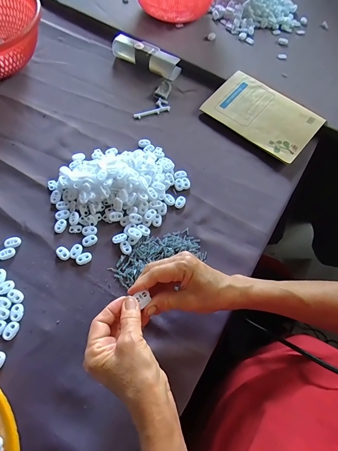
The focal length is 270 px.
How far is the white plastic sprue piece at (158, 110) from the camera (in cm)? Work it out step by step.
Endpoints: (133, 116), (170, 106)
Physical size ≈ 7.6 cm
Apparent size = √((170 - 133)² + (116 - 106)²) = 38 px
Depth = focal length · physical size / apparent size = 270 · 7.6 / 38 = 54.0 cm
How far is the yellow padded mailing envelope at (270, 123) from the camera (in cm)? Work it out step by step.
Endpoints: (218, 88), (307, 143)
Physical size ≈ 20.4 cm
Apparent size = √((307 - 218)² + (143 - 88)²) = 105 px
Depth = focal length · physical size / apparent size = 270 · 20.4 / 105 = 52.5 cm
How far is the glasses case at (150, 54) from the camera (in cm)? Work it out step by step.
Endpoints: (112, 41), (181, 71)
Physical size ≈ 16.2 cm
Apparent size = √((181 - 112)² + (71 - 41)²) = 75 px
Depth = focal length · physical size / apparent size = 270 · 16.2 / 75 = 58.3 cm
